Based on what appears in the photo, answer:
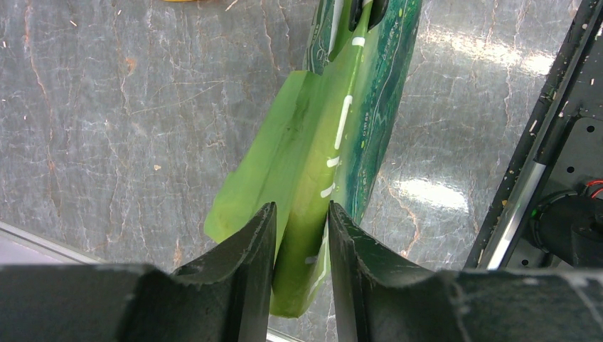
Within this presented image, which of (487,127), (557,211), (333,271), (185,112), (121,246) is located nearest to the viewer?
(333,271)

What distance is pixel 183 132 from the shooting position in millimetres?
366

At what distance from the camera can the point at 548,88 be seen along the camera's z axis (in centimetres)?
29.3

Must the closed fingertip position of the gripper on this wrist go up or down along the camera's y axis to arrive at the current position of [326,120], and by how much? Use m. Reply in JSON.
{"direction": "up", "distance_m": 0.040}

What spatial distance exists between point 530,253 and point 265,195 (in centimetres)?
29.1

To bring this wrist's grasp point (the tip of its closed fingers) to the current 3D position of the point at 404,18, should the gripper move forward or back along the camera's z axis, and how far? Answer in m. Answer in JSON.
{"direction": "forward", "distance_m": 0.046}

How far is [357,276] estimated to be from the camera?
2.80 inches

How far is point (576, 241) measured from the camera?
0.207 meters

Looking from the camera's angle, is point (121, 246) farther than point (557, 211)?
Yes

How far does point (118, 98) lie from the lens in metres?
0.374

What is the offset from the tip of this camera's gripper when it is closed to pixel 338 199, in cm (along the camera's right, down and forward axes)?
(1.9, -0.4, 2.1)

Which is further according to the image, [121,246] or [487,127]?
[121,246]

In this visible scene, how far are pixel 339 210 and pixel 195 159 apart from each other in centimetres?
28.1

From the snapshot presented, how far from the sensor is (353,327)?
0.239ft

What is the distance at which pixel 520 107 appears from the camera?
29.9cm

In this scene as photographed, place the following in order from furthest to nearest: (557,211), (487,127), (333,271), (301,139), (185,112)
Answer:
1. (185,112)
2. (487,127)
3. (557,211)
4. (301,139)
5. (333,271)

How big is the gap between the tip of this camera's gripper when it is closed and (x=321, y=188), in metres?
0.026

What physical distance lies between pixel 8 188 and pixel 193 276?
52.8 centimetres

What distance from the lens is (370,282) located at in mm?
61

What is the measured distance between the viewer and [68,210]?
412 mm

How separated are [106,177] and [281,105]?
1.037 feet

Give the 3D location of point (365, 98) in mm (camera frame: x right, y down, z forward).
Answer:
(34, -42, 177)

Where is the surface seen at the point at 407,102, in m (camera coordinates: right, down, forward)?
(0.105, -0.072, 0.316)

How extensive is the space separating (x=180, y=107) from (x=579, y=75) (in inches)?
16.22

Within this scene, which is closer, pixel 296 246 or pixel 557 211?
pixel 296 246

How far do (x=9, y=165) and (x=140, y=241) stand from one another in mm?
216

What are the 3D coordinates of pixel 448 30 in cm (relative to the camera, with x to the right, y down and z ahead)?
(14.0, -13.9, 30.0)
